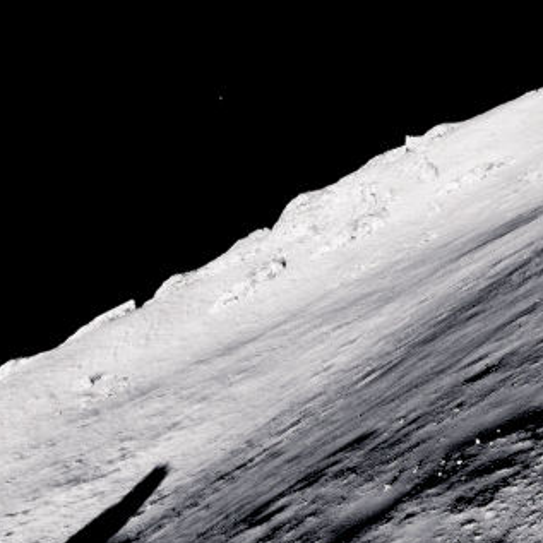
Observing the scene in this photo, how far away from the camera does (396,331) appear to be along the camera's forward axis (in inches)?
954

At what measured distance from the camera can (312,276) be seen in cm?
7194

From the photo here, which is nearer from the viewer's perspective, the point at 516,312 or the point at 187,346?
the point at 516,312

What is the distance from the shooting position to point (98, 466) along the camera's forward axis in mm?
39446

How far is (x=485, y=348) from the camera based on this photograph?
880cm

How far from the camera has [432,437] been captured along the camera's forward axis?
563 cm

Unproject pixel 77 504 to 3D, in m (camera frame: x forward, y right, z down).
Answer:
(33.91, -11.70, 14.38)

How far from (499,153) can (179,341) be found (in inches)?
1879

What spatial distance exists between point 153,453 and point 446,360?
29.8 m

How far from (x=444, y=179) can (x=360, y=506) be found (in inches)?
2933

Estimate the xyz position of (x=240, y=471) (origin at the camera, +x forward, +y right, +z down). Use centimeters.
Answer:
(1756, -101, 661)

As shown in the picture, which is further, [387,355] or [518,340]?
[387,355]

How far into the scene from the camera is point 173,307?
273 ft

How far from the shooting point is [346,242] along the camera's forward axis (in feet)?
246

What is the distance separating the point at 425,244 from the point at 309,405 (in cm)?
4196

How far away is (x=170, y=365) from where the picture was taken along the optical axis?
215 ft

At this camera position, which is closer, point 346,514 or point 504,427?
point 504,427

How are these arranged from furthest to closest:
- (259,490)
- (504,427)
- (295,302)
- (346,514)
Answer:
(295,302), (259,490), (346,514), (504,427)

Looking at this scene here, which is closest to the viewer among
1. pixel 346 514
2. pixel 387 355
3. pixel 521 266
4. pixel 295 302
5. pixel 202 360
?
pixel 346 514

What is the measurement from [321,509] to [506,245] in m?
25.2

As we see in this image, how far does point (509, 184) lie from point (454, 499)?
64.7 meters

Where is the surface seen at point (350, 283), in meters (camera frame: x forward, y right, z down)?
(61.64, 9.02, 1.54)

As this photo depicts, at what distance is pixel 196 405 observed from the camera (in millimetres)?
41794
